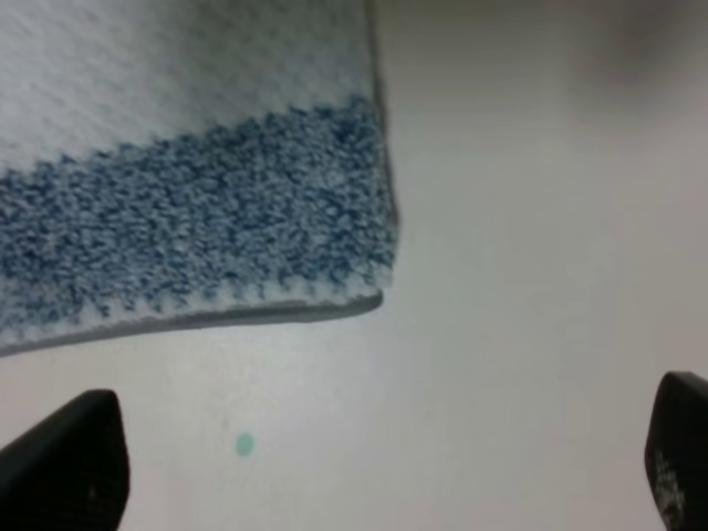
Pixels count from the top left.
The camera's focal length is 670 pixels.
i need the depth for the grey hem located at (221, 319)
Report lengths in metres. Roughly 0.208 meters
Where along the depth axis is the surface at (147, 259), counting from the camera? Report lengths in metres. Roughly 0.198 meters
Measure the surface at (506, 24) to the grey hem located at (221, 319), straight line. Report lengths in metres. Roughly 0.119 meters
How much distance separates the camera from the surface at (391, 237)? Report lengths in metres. Roughly 0.197 meters
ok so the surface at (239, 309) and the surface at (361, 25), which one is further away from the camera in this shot The surface at (239, 309)
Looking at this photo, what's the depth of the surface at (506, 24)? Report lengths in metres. Roughly 0.184 meters
